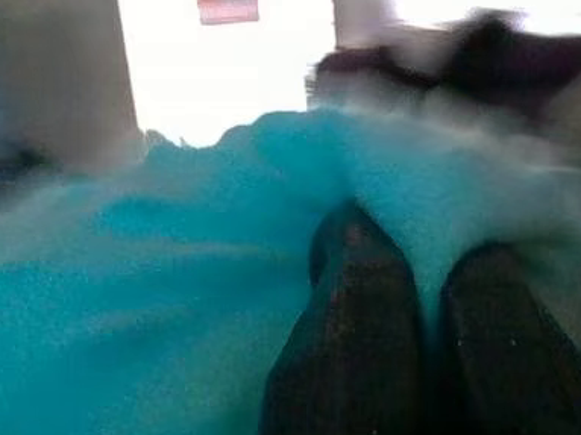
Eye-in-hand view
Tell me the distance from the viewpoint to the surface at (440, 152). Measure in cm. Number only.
8.5
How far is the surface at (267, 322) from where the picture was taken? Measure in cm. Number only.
9.7
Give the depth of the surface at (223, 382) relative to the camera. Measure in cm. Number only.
8.8
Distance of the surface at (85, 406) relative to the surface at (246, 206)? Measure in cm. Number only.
3.9
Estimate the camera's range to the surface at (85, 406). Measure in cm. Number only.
8.8
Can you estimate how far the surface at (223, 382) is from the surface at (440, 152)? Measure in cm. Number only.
4.4
